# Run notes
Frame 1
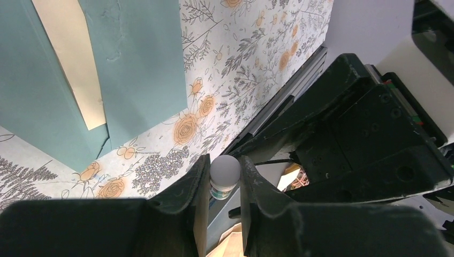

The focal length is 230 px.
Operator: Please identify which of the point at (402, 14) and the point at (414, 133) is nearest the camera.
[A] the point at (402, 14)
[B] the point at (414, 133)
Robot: B
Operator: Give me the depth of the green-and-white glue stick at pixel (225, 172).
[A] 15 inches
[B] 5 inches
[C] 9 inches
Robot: B
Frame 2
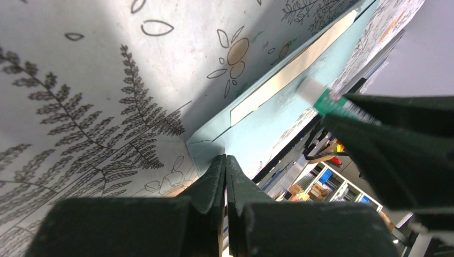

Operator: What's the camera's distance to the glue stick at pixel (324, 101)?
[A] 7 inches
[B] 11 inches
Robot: A
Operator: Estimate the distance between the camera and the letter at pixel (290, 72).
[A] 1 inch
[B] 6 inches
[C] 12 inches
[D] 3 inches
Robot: B
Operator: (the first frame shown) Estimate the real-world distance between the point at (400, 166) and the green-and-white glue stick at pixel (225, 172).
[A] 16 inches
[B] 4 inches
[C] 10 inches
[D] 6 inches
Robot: B
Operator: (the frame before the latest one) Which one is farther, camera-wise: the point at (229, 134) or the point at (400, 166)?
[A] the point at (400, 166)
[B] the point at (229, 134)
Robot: B
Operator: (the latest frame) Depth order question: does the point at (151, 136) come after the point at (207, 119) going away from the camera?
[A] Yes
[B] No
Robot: B
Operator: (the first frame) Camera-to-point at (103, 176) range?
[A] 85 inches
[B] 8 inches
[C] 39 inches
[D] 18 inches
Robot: B
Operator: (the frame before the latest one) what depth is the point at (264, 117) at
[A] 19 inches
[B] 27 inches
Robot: A
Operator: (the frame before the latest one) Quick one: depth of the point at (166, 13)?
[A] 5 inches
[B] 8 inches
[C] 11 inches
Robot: B
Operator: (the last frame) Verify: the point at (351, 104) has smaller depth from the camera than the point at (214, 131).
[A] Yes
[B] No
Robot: B
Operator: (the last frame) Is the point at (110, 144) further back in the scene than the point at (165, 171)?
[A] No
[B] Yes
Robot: A
